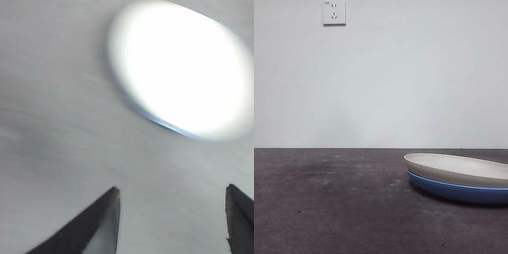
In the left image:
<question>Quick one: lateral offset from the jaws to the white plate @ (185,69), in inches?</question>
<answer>My estimate is 0.6 inches to the right.</answer>
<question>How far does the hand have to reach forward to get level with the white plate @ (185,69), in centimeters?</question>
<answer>38.3 centimeters forward.</answer>
